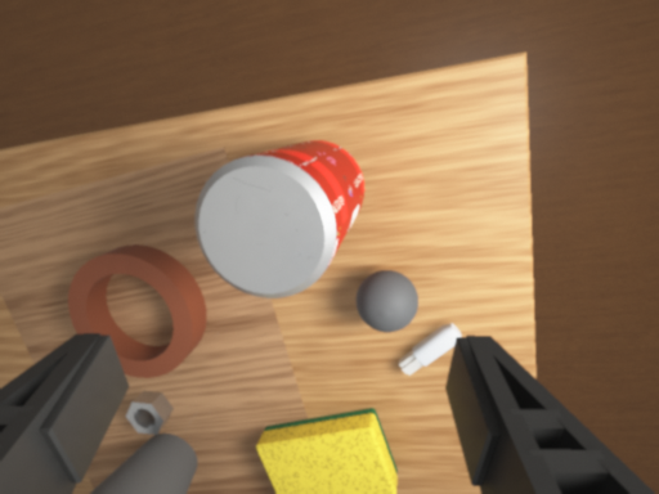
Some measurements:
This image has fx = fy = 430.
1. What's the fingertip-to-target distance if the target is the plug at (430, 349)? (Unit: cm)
Close to 23.7 centimeters.
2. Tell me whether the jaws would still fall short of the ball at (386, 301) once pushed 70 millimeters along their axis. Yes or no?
Yes.
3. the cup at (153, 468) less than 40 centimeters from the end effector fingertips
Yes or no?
Yes.
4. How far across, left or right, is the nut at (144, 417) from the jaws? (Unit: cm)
It comes to 16.0 centimeters to the left.
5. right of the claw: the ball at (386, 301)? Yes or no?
Yes.
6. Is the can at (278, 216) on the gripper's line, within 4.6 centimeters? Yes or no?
Yes.
